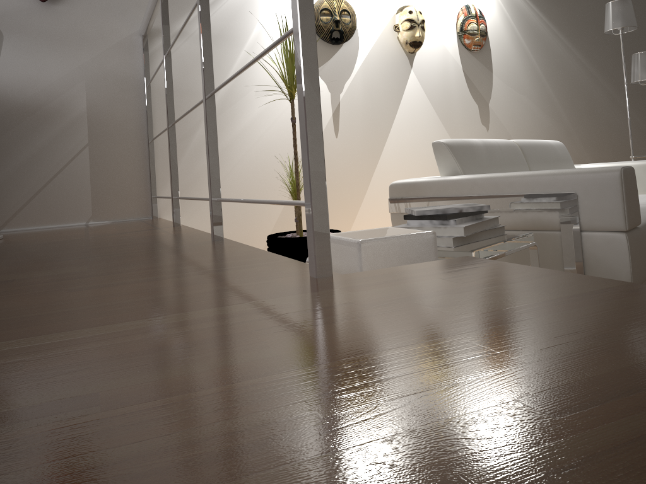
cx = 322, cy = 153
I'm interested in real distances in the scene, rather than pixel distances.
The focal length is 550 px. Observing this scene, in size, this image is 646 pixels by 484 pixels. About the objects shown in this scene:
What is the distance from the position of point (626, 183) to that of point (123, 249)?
5.02 feet

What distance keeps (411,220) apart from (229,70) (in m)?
1.91

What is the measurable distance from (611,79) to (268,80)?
9.52 ft

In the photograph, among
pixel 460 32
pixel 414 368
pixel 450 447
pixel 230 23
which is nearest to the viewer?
pixel 450 447

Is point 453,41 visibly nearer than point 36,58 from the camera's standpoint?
No

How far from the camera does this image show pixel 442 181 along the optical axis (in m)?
2.15

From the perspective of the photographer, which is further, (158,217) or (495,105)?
(495,105)

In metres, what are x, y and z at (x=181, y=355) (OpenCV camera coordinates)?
(-0.13, 0.19, 0.52)

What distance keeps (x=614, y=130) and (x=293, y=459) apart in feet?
15.6

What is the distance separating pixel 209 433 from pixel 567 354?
11.5 inches

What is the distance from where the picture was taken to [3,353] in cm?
57

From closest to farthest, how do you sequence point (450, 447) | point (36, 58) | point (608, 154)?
point (450, 447), point (36, 58), point (608, 154)

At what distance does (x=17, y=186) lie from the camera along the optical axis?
274 cm

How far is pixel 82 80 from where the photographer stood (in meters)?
2.89

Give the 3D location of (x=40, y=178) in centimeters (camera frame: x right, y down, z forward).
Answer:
(-142, 13, 278)

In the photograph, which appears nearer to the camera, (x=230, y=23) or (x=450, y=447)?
(x=450, y=447)

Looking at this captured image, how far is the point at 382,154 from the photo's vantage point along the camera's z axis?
357 centimetres

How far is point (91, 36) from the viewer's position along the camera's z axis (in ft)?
9.58

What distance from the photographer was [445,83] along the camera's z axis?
380cm

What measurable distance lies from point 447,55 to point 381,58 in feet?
1.72

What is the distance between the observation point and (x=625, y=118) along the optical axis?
449 centimetres

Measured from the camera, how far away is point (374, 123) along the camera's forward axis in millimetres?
3561

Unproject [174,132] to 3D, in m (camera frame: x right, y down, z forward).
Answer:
(-0.61, -0.09, 2.28)
